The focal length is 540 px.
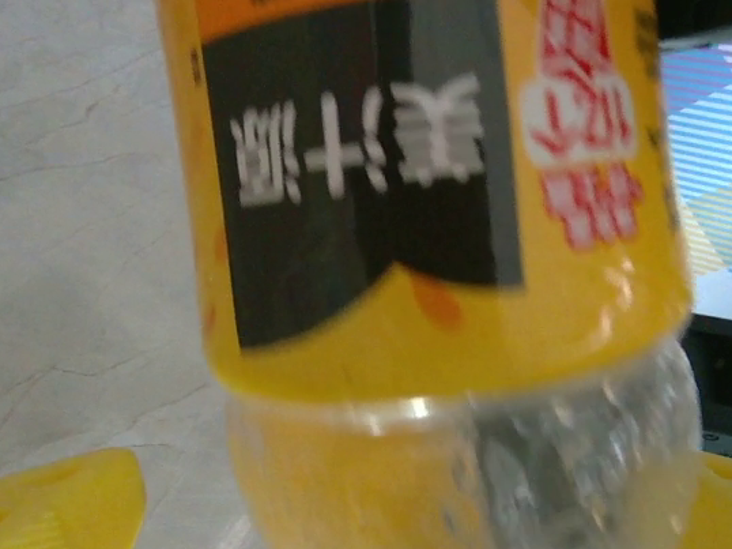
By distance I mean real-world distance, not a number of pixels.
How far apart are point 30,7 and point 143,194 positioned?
0.332 feet

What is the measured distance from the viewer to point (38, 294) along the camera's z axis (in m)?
0.219

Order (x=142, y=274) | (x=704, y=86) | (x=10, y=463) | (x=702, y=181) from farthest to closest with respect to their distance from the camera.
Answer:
(x=702, y=181) > (x=704, y=86) > (x=142, y=274) > (x=10, y=463)

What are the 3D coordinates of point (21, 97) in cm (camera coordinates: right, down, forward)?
(-15.2, -7.8, 23.9)

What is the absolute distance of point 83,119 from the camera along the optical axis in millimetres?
253

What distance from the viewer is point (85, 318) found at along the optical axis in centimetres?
22.7

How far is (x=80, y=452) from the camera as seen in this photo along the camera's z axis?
211 mm

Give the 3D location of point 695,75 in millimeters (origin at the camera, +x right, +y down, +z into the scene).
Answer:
(290, -175, 455)

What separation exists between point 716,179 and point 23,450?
0.572 metres

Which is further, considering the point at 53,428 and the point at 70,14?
the point at 70,14

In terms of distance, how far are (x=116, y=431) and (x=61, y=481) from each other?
15.8 cm

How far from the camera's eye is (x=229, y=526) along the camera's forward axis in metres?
0.236

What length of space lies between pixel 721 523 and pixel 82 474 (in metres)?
0.090

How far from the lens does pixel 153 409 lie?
232 millimetres

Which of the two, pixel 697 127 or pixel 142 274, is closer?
pixel 142 274

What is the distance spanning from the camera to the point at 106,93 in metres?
0.265

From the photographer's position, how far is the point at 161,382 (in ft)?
0.779
